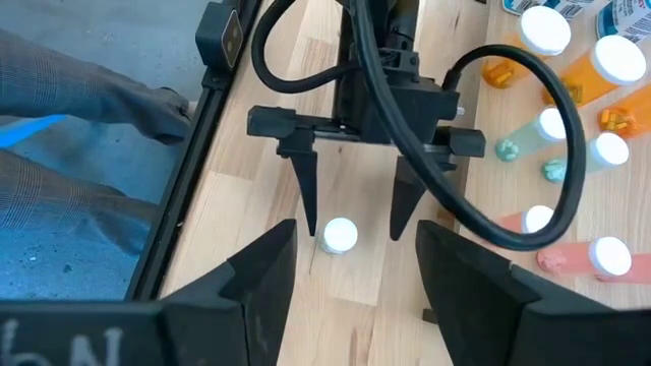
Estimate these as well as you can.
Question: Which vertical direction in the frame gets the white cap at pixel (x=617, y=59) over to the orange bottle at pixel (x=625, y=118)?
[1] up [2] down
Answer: [2] down

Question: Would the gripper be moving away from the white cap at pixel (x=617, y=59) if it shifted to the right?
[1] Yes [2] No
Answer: [2] No

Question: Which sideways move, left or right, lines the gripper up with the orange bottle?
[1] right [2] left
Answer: [1] right

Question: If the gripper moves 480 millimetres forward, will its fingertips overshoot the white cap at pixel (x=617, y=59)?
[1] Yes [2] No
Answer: [1] Yes

